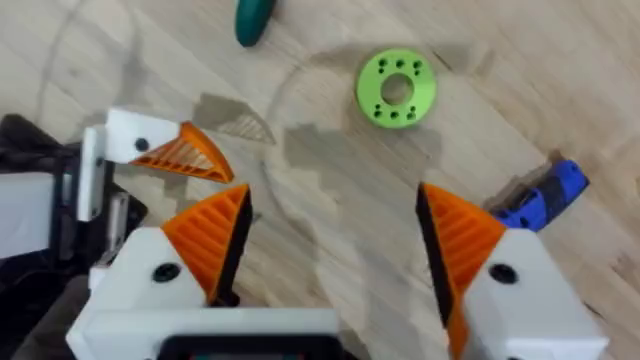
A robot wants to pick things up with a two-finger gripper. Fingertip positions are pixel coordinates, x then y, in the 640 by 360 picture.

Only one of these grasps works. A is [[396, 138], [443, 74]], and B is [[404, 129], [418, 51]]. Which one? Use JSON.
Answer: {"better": "B", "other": "slips"}

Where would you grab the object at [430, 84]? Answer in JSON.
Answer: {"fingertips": [[371, 123], [388, 45]]}

